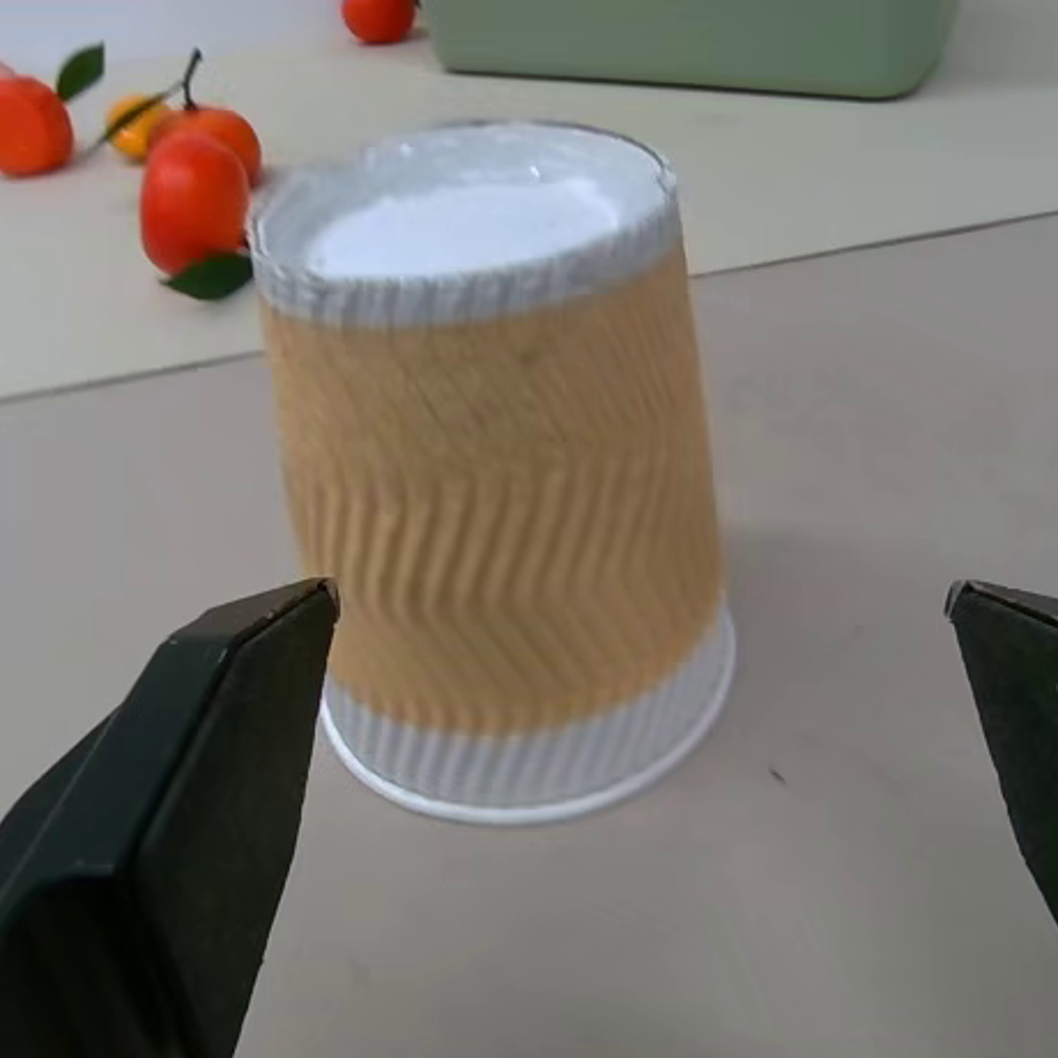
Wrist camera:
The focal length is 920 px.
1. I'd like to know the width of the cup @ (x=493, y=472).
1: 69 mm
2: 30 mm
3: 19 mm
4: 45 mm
1
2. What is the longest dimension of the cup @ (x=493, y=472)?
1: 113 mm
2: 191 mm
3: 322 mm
1
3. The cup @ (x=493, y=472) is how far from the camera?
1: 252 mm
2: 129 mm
2
